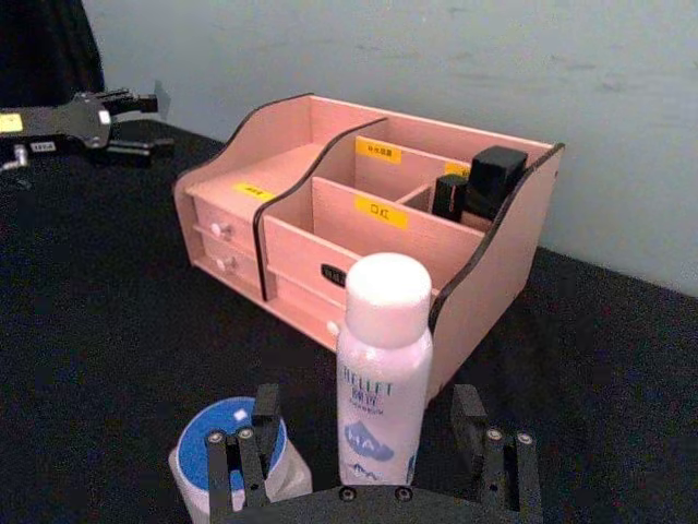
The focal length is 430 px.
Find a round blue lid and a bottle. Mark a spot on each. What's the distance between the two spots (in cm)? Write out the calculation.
Round blue lid: at (229, 415), depth ≈ 22.8 cm
Bottle: at (384, 341), depth ≈ 17.4 cm
Gap in the image plane ≈ 9.2 cm
Depth gap = 22.8 - 17.4 = 5.4 cm
Distance = sqrt(gap in the image plane^2 + depth gap^2) = sqrt(9.2^2 + 5.4^2) = 10.7 cm
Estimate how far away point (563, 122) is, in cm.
41.5
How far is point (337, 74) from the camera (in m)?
0.555
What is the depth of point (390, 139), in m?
0.430
